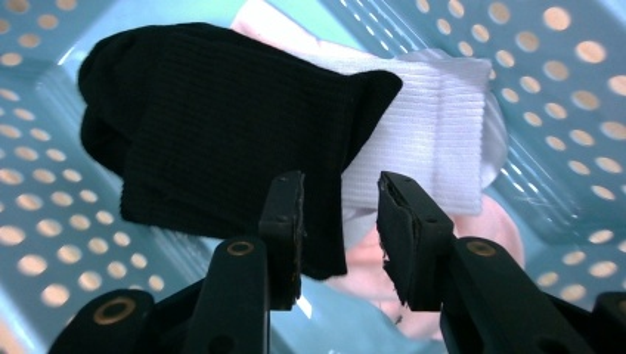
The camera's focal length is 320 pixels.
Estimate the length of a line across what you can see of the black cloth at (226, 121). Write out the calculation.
Actual size: about 9.9 cm
Endpoints: (194, 233), (251, 40)
Size in the image = sqrt((251 - 194)^2 + (233 - 40)^2) = 201 px
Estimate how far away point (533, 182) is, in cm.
16.6
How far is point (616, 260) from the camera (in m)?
0.130
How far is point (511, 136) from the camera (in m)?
0.166
